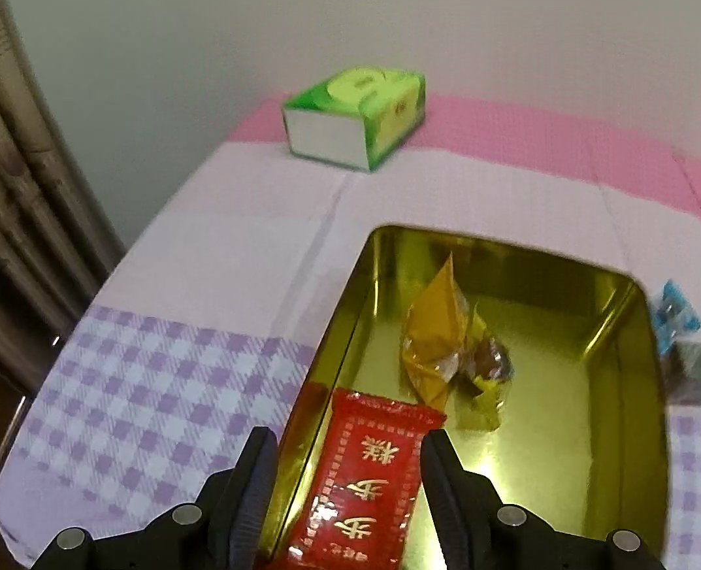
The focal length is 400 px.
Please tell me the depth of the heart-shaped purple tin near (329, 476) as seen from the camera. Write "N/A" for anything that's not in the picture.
N/A
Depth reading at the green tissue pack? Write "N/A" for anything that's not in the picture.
33.3 cm
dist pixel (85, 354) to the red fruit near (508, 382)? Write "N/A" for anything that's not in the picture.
N/A
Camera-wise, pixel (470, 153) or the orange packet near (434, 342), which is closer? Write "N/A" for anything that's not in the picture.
the orange packet near (434, 342)
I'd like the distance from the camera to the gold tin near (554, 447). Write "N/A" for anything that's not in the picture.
18.7 cm
